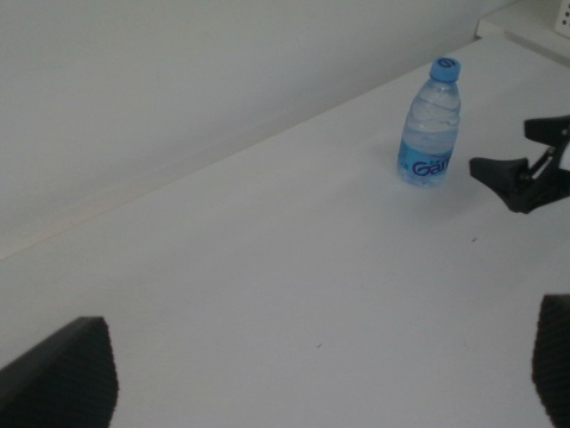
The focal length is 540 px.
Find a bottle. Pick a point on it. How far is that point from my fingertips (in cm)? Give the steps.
Where the fingertips would meet: at (324, 346), depth ~ 11.9 cm
Bottle: at (430, 125), depth ~ 62.6 cm
Forward = object depth - fingertip depth = 62.6 - 11.9 = 50.7 cm
Right of the fingertips ~ 14.0 cm
Down from the fingertips ~ -13.5 cm
Distance = sqrt(forward**2 + right**2 + down**2) = sqrt(50.7**2 + 14.0**2 + (-13.5)**2) = 54.3 cm
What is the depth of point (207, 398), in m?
0.489
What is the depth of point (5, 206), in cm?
61.7
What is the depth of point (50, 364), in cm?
9.4
